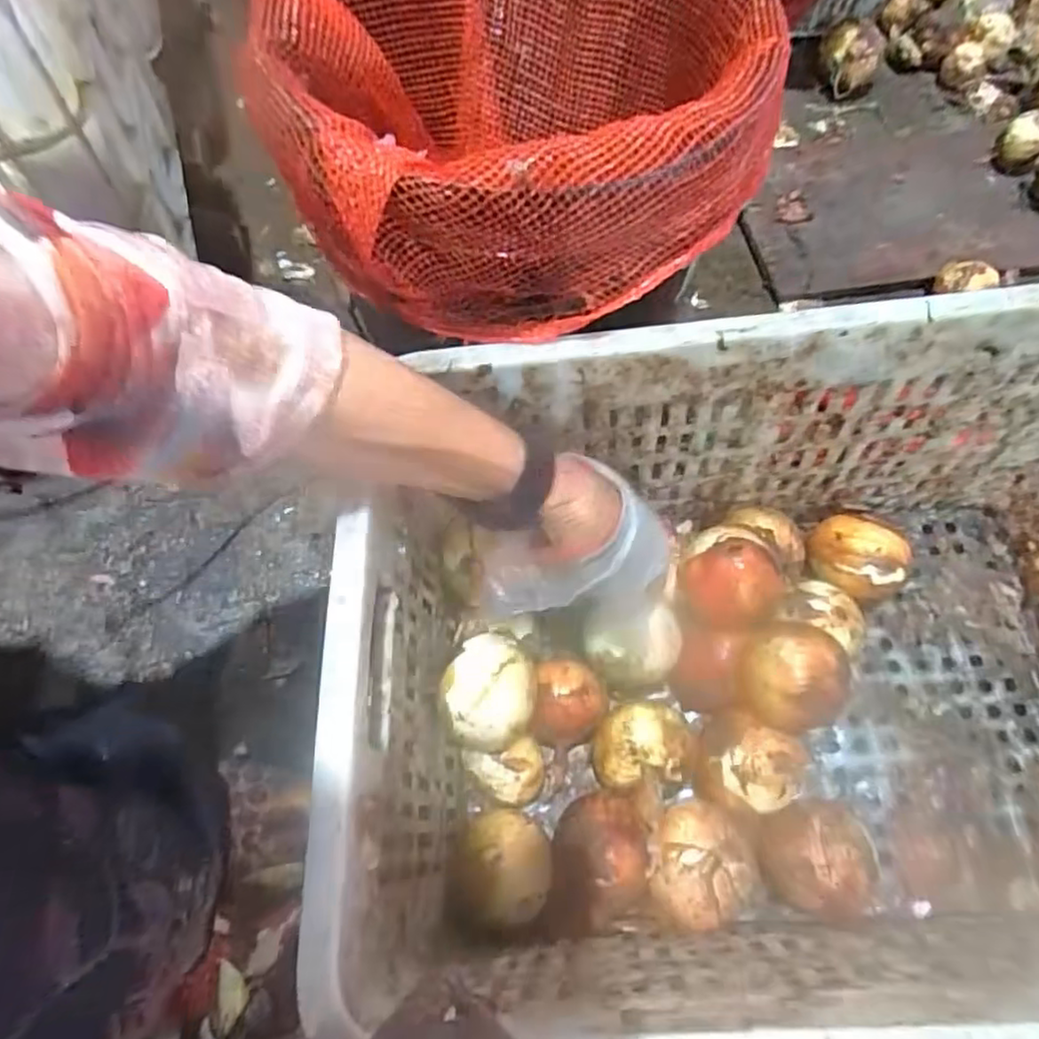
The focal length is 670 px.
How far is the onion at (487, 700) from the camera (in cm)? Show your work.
Edges: (487, 632), (487, 753)
True size ≈ 8.8 cm
Size in the image = 753 - 632 = 121 px
Depth = focal length · true size / size in the image = 670 · 8.8 / 121 = 48.7 cm
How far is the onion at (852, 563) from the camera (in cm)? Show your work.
Edges: (806, 557), (912, 557)
True size ≈ 8.8 cm
Size in the image = 912 - 806 = 106 px
Depth = focal length · true size / size in the image = 670 · 8.8 / 106 = 55.6 cm
